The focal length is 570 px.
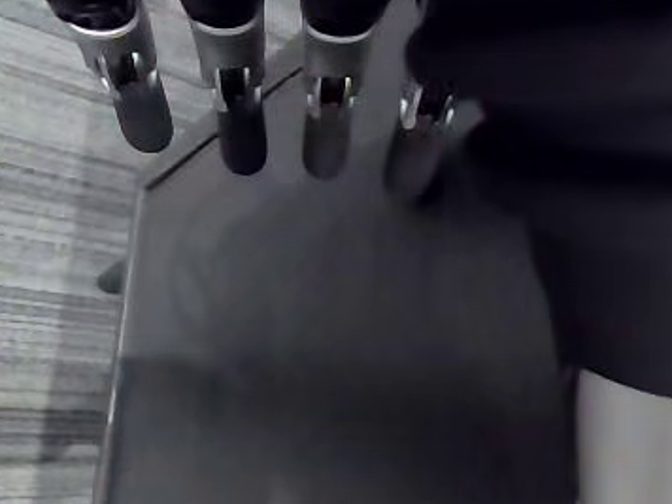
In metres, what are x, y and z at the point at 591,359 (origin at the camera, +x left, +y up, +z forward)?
(-0.033, -0.014, 0.073)

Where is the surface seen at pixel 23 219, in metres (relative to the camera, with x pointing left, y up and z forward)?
(0.304, 0.032, 0.565)

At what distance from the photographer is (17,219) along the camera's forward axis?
0.562 meters

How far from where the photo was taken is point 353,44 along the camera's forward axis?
0.131m

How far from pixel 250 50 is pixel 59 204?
0.508 metres

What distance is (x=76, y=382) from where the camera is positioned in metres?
0.579

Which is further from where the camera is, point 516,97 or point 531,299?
point 531,299

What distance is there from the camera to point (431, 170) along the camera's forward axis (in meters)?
0.157

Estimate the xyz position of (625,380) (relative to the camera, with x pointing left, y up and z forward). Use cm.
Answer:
(-3.6, -1.6, 6.9)

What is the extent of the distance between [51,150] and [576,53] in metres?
0.619

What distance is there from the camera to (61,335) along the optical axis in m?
0.574

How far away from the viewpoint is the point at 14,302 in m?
0.557

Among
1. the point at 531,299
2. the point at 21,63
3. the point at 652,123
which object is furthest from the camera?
the point at 21,63

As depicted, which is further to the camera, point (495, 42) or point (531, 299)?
point (531, 299)

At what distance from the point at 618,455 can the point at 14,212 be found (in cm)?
60.1

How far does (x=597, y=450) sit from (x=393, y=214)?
10.7 cm

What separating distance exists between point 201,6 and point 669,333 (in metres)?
0.104

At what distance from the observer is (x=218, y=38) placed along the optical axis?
0.137 metres

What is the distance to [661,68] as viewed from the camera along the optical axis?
50 mm

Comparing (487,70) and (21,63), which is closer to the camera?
(487,70)

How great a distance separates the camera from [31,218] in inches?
22.36

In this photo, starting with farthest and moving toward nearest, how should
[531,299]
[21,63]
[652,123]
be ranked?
[21,63], [531,299], [652,123]

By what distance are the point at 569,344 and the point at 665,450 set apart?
0.018m
